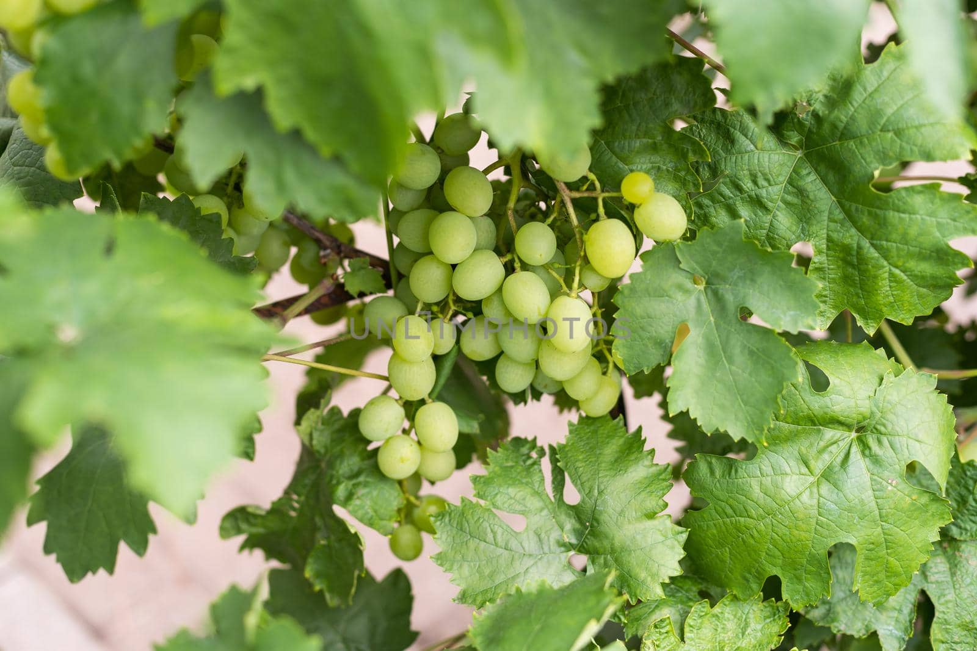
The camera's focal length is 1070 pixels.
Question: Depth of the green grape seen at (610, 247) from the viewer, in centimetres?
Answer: ~30.9 centimetres

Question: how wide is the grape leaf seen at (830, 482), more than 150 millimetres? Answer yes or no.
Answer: No

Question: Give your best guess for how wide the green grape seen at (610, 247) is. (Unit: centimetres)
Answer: ~1.7 centimetres

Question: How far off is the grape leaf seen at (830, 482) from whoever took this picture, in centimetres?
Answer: ~33.9 centimetres

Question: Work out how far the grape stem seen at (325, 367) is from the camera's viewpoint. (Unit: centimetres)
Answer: ~34.8 centimetres

